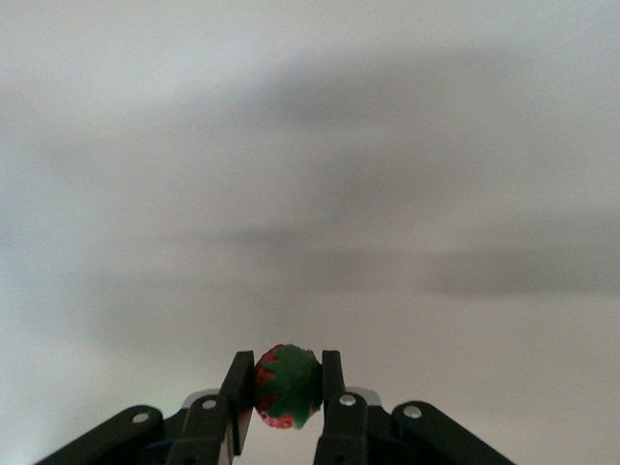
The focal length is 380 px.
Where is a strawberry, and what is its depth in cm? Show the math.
Pixel: (287, 373)
Opposite edges: (288, 345), (288, 427)
Size in pixels = 427 - 345 = 82 px
Physical size: about 3.0 cm
Depth = focal length * physical size / size in pixels = 380 * 3.0 / 82 = 13.9 cm
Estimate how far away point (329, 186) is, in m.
0.227
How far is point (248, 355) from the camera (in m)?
0.154
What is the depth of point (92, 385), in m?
0.458
